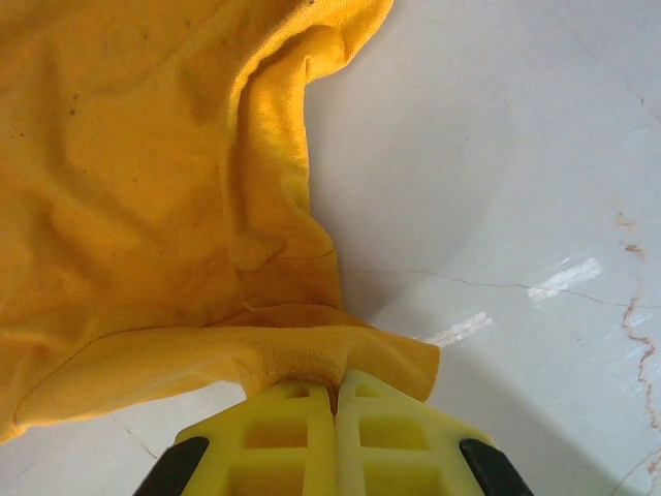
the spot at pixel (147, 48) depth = 160 mm
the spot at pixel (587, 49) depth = 133 mm
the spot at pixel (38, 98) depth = 172 mm
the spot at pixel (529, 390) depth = 166 mm
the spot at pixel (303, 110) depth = 145 mm
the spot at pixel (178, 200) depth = 169 mm
